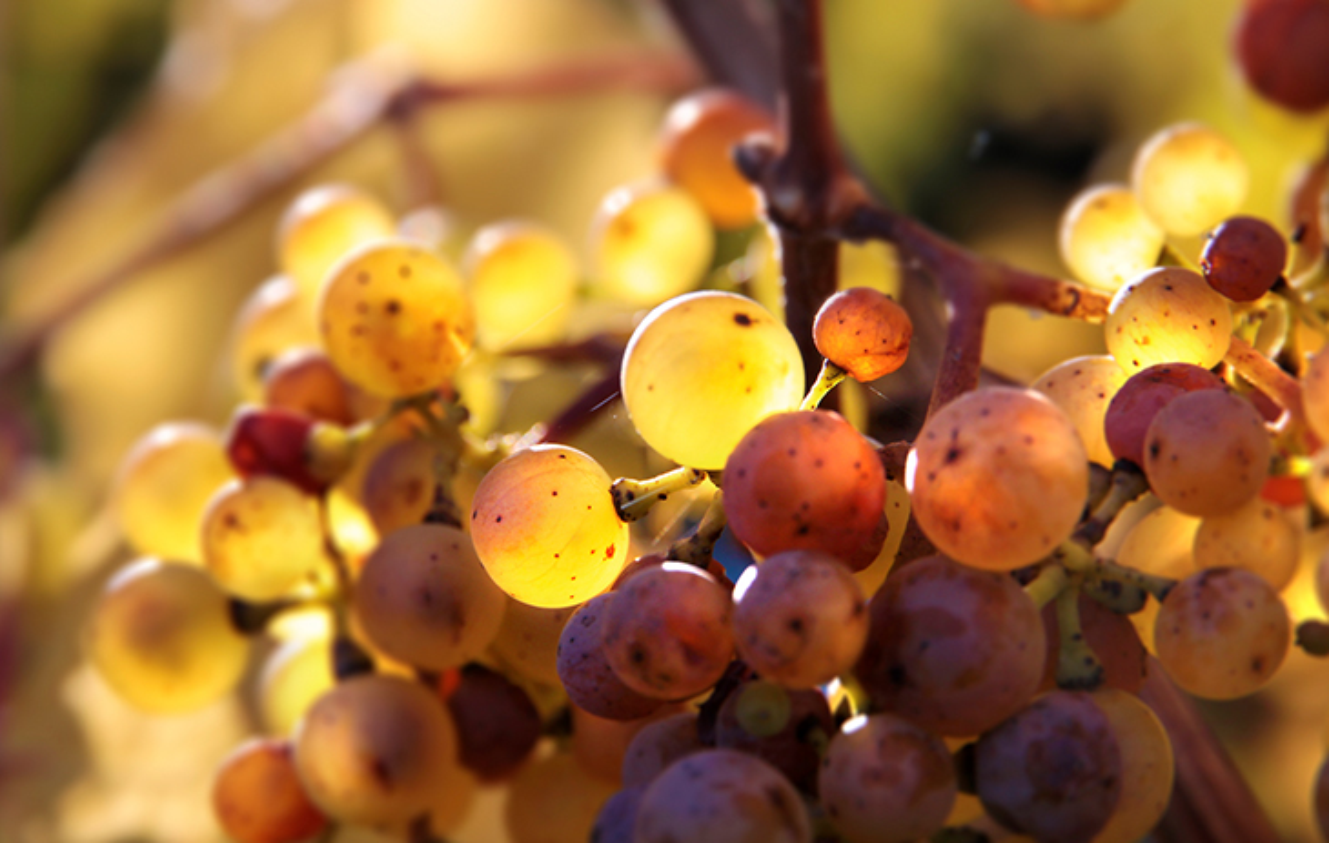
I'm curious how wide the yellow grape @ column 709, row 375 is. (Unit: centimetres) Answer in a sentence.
The physical width of the yellow grape @ column 709, row 375 comes out to 1.5 cm.
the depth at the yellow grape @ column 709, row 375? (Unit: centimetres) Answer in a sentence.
From where the picture was taken, the yellow grape @ column 709, row 375 is about 13.3 cm away.
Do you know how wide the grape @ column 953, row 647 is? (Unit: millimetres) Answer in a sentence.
The grape @ column 953, row 647 is roughly 13 mm across.
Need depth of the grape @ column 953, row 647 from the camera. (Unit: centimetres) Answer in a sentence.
The grape @ column 953, row 647 is at a depth of 12.4 cm.
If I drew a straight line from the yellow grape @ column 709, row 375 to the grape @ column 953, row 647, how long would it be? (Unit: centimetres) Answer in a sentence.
The 3D distance between the yellow grape @ column 709, row 375 and the grape @ column 953, row 647 comes to 2.9 cm.
